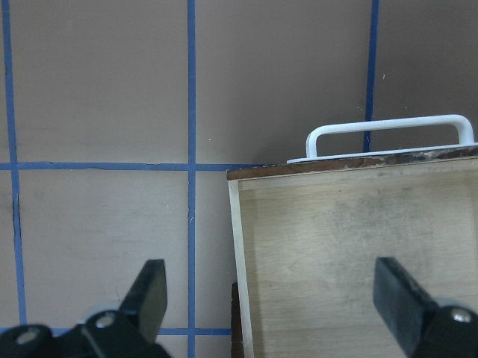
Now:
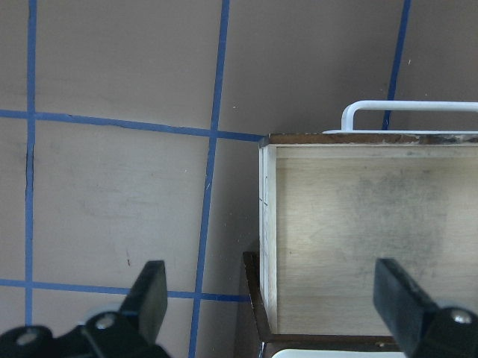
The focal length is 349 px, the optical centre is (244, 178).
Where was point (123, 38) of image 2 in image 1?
[95, 83]
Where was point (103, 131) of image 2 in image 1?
[83, 175]
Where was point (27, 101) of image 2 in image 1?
[9, 153]
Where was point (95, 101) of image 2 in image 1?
[73, 146]
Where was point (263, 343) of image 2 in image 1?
out of view
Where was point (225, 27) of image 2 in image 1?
[193, 62]
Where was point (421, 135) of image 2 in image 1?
[388, 155]
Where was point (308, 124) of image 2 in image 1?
[286, 148]
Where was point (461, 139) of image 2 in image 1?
[429, 156]
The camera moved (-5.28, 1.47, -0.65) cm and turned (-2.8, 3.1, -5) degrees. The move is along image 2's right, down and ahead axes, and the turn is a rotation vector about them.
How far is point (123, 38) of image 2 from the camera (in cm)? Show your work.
Match in image 1: (95, 83)
Lens distortion: small
With the camera's turn undone = (95, 83) rotated by (2.8, -3.1, 5) degrees = (80, 48)
Shift in x = 80 - 123 = -43 px
Pixels from centre = 80 - 244 = -164 px
Depth = (focal length × move right - pixels from centre × move ahead) / shift = (349 × (-5.28) - (-164) × (-0.65)) / (-43) = (-1842.72 - 106.6) / (-43) = -1949.32 / (-43) = 45.3 cm
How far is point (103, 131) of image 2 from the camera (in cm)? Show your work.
Match in image 1: (83, 175)
Lens distortion: small
With the camera's turn undone = (83, 175) rotated by (2.8, -3.1, 5) degrees = (61, 142)
Shift in x = 61 - 103 = -42 px
Pixels from centre = 61 - 244 = -183 px
Depth = (focal length × move right - pixels from centre × move ahead) / shift = (349 × (-5.28) - (-183) × (-0.65)) / (-42) = (-1842.72 - 118.95) / (-42) = -1961.67 / (-42) = 46.7 cm
